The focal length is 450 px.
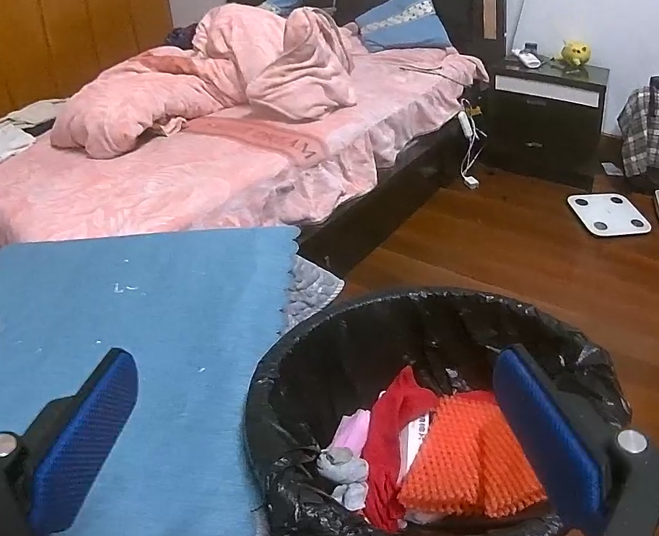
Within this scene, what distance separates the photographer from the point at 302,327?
0.470 metres

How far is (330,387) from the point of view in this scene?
19.01 inches

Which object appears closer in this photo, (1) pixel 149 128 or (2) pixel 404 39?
(1) pixel 149 128

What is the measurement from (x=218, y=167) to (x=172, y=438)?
2.549ft

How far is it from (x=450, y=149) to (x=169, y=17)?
9.924 feet

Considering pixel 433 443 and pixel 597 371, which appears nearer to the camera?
pixel 597 371

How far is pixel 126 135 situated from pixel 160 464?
40.95 inches

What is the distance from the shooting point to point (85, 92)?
1.241 meters

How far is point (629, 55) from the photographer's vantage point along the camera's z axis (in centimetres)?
151.4

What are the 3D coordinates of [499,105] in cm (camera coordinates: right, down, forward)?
(74.3, -68.3, 172.5)

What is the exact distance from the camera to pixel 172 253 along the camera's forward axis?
641 mm

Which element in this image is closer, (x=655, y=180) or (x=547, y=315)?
(x=547, y=315)

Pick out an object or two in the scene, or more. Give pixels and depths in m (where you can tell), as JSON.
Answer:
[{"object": "grey sock", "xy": [344, 468], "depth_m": 0.420}, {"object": "orange foam net", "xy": [467, 475]}, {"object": "black-lined trash bin", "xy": [315, 367], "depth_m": 0.467}, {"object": "white scale", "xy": [608, 214], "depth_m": 1.486}, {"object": "black nightstand", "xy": [546, 120], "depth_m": 1.622}, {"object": "blue cloth-covered table", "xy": [142, 309], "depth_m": 0.539}]

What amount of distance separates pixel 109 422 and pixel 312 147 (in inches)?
43.48

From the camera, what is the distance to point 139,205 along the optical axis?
899 millimetres

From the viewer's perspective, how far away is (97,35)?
283.6 cm

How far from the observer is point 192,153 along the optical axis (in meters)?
1.117

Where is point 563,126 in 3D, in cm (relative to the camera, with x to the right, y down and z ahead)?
(97.6, -56.3, 158.7)
